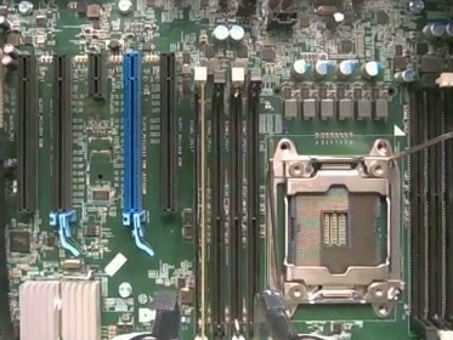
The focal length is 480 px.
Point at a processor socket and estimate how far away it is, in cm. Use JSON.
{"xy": [341, 199], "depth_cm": 27.4}
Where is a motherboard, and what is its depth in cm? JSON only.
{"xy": [209, 134], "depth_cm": 27.5}
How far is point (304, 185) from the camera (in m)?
0.271
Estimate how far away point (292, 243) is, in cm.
27.3
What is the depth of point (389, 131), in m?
0.277
